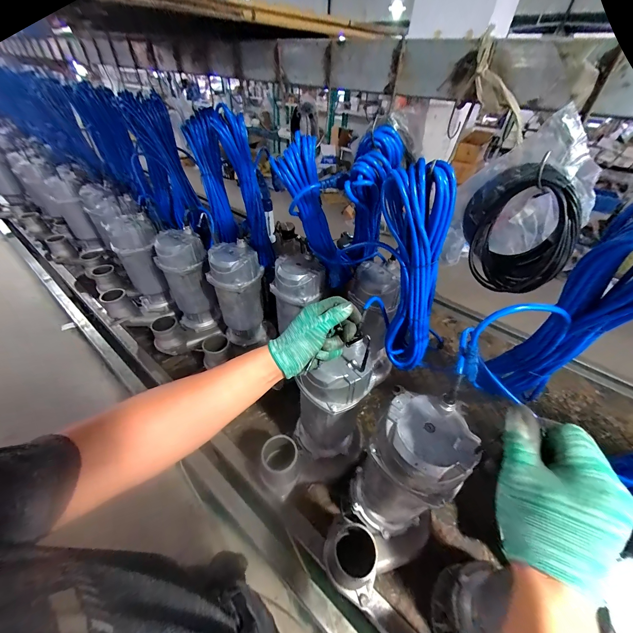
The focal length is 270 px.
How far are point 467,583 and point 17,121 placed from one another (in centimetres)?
295.8

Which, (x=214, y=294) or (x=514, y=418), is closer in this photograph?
(x=514, y=418)

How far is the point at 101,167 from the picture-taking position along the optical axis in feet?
4.409

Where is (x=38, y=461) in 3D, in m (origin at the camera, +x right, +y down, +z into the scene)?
(-0.265, 0.138, 0.254)

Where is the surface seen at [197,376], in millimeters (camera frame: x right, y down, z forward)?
(-164, 83, 366)

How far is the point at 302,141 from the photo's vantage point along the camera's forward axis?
43.3 centimetres

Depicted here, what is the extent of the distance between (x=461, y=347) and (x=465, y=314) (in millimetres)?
850

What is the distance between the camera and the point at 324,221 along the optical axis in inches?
22.06

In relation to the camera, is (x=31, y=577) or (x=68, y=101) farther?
(x=68, y=101)

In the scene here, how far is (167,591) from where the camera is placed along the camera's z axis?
0.903ft

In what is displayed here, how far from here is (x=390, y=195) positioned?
38.2 cm

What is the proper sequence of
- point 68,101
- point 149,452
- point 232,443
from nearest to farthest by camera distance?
1. point 149,452
2. point 232,443
3. point 68,101

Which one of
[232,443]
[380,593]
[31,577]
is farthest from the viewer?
[232,443]

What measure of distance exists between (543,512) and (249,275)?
66.9cm

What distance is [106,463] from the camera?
0.302m

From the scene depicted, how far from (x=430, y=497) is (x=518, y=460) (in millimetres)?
173

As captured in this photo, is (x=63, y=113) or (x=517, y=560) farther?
(x=63, y=113)

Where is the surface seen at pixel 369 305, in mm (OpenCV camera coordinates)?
(89, -19, 451)

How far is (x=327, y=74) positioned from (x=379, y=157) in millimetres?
183

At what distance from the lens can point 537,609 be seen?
191mm

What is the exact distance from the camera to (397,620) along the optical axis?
504 millimetres

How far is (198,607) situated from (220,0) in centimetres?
76.0

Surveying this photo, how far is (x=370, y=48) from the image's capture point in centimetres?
42.8
